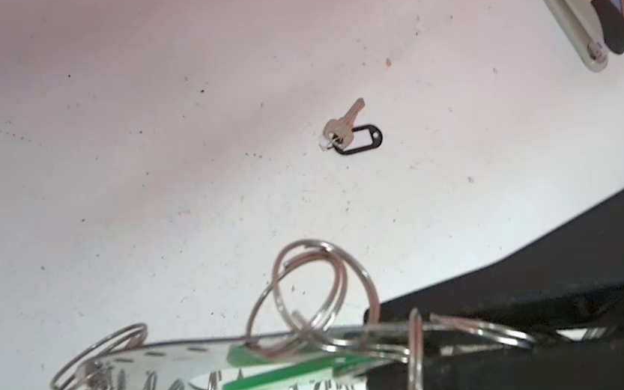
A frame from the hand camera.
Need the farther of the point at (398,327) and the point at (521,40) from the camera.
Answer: the point at (521,40)
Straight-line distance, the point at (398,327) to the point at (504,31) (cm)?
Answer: 50.5 cm
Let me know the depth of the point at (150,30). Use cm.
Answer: 43.8 cm
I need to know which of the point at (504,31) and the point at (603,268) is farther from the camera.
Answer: the point at (504,31)
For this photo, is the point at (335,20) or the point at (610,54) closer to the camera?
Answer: the point at (335,20)
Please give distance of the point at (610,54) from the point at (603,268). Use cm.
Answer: 59.0 cm
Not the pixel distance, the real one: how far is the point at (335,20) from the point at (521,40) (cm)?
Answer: 22.2 cm
